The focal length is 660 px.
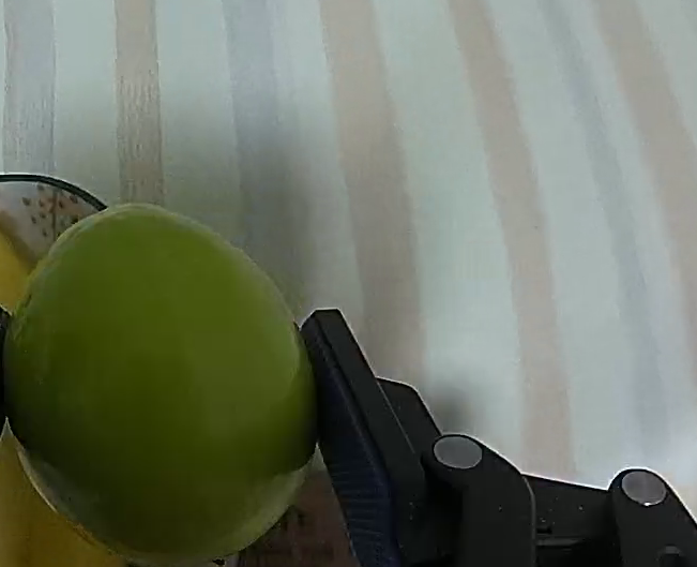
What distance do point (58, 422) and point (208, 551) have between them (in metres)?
0.032

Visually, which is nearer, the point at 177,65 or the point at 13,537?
the point at 13,537

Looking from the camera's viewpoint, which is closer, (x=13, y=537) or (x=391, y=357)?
(x=13, y=537)

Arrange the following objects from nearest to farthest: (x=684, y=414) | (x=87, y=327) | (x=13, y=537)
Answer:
(x=87, y=327) → (x=13, y=537) → (x=684, y=414)

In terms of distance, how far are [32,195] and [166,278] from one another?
10.4cm

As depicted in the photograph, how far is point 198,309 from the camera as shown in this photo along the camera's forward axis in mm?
96

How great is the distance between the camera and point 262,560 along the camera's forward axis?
169 mm

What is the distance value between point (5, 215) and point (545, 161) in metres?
0.154

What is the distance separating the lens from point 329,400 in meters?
0.103

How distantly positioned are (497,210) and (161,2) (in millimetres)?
119

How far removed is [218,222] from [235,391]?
0.321ft

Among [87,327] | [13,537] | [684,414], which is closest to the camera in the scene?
[87,327]

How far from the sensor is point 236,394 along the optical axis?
94 millimetres

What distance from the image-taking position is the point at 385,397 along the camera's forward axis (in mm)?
99

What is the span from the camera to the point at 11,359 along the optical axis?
9.6 cm

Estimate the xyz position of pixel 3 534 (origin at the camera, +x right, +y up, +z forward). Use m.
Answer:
(-0.068, -0.057, 0.122)

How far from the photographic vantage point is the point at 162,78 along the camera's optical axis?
18.6 cm

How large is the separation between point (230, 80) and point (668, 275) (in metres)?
0.139

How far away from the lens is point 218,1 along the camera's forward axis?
0.188 m

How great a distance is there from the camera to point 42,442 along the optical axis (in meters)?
0.092

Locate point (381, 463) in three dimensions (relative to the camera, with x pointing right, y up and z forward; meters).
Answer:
(0.005, -0.024, 0.086)

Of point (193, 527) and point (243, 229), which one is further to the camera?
point (243, 229)

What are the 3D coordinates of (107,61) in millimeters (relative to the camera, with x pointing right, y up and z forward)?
(-73, 68, 186)
